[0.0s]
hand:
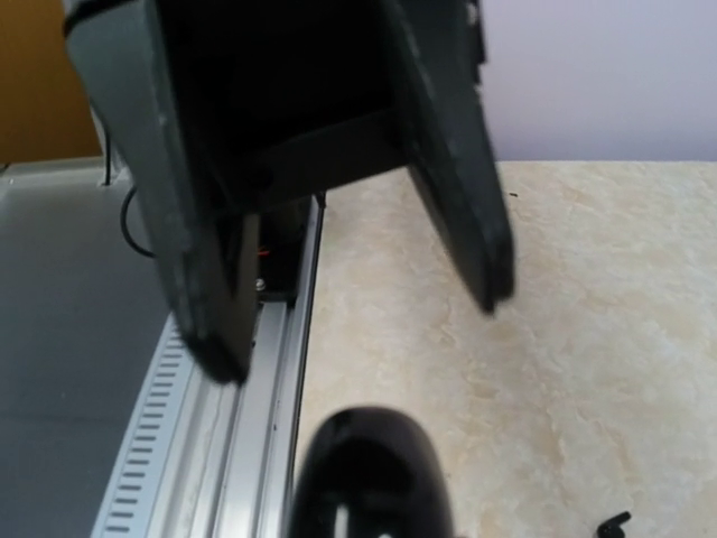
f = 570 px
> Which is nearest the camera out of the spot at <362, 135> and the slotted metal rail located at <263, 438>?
The spot at <362, 135>
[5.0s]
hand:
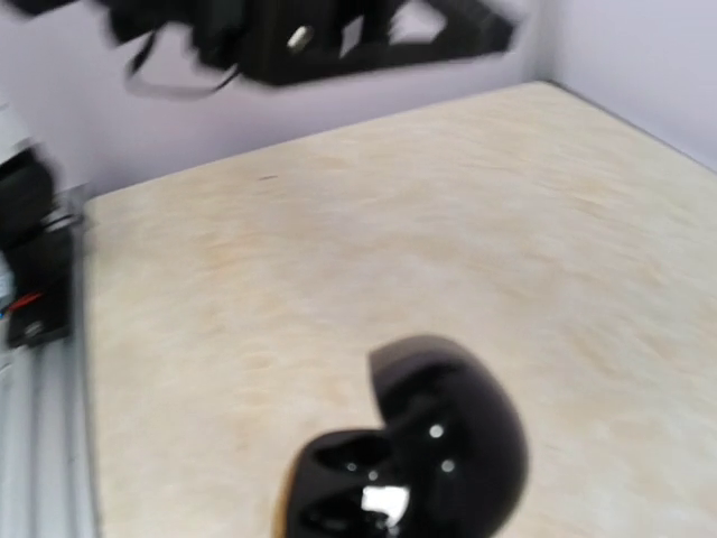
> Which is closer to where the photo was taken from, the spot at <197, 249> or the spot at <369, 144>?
The spot at <197, 249>
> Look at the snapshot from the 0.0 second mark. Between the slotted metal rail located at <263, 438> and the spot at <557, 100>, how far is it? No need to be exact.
585mm
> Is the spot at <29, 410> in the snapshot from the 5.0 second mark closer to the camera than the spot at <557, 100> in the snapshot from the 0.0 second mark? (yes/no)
Yes
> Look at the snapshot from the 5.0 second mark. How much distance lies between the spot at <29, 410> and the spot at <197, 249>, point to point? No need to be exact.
236mm
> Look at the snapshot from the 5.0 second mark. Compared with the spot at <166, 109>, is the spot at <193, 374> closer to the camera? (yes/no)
Yes
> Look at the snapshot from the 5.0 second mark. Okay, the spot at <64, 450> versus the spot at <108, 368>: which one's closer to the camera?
The spot at <64, 450>
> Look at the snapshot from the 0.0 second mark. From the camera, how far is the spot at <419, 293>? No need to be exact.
529mm
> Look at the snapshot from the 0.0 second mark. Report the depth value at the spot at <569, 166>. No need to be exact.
715mm
